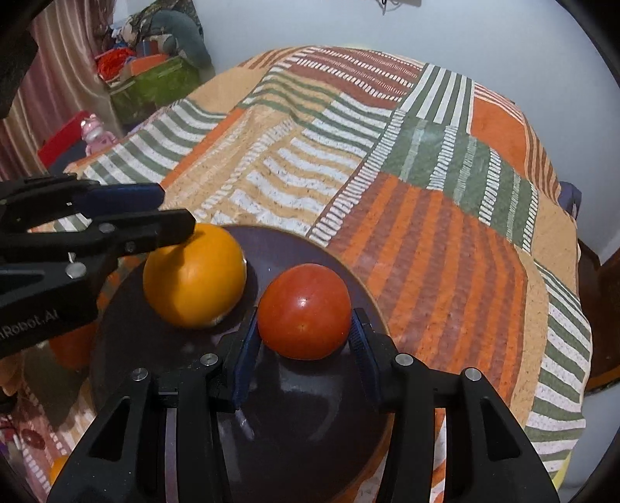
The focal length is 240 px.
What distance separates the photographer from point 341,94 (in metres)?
0.269

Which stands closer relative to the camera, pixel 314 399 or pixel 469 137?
pixel 314 399

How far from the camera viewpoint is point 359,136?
0.798 feet

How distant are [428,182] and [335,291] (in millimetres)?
186

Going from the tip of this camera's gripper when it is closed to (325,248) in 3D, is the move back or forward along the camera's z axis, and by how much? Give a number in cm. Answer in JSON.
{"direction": "forward", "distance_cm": 2.4}

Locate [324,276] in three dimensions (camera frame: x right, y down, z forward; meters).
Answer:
(0.009, 0.009, 0.105)

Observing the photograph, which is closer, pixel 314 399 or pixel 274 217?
pixel 314 399

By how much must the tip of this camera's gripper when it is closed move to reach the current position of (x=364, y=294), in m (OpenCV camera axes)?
(0.035, -0.014, 0.007)

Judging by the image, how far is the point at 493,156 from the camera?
0.204 m

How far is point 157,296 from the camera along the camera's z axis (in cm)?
11.2

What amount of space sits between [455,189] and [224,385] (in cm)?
25.8

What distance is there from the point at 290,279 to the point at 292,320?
1.9 cm

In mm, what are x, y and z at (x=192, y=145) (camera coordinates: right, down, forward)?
(-136, -137, 250)

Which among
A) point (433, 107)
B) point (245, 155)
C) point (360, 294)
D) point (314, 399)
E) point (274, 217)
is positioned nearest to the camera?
point (314, 399)

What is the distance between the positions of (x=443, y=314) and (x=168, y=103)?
5.020ft

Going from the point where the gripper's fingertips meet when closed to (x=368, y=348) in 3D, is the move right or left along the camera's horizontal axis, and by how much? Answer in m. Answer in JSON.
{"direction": "right", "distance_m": 0.023}

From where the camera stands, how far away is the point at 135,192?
0.110 meters

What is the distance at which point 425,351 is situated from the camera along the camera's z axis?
0.122 meters

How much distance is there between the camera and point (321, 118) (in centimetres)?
25.2

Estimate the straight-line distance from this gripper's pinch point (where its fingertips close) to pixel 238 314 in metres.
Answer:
0.043

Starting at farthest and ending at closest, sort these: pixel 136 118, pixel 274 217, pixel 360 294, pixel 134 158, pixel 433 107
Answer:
pixel 136 118 > pixel 433 107 > pixel 134 158 > pixel 274 217 > pixel 360 294

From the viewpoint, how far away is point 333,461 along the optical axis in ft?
0.287

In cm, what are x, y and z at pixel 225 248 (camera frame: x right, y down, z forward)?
(-4.1, -0.4, 12.4)

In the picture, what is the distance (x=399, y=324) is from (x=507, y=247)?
0.155 m

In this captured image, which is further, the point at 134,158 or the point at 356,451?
the point at 134,158

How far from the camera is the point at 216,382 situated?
6.7cm

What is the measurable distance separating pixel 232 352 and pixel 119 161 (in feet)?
0.980
